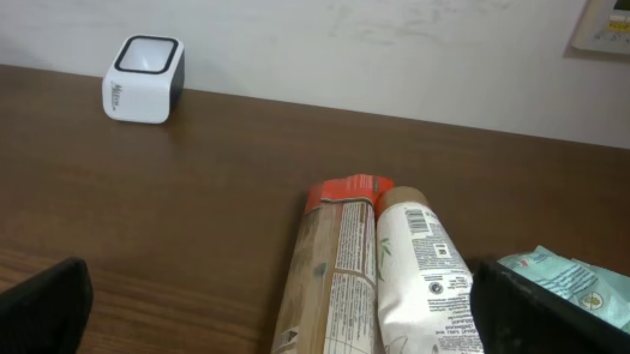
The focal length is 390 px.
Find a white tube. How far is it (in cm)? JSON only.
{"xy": [423, 275], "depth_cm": 23.7}
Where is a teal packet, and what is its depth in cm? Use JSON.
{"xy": [594, 289], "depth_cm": 24.5}
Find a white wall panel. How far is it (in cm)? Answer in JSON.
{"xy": [593, 35], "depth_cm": 51.7}
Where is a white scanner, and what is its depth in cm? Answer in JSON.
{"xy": [145, 78], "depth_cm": 51.5}
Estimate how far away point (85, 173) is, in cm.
42.5
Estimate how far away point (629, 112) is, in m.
0.566
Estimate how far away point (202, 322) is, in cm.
27.9
